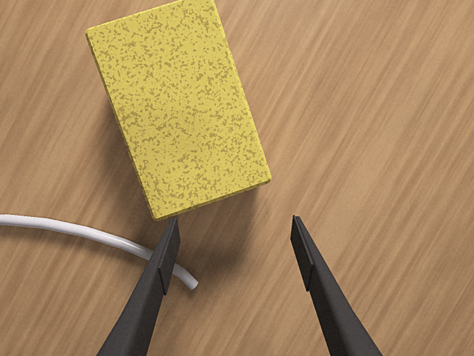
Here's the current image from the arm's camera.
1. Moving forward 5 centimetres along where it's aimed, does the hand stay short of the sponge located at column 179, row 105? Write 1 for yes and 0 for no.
0
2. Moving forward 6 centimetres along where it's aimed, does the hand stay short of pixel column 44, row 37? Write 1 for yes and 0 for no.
1
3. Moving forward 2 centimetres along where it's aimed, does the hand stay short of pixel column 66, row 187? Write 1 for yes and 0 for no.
1
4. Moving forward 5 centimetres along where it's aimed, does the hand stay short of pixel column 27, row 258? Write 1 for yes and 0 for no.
0
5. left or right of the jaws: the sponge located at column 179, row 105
Left
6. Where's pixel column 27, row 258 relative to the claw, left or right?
Left
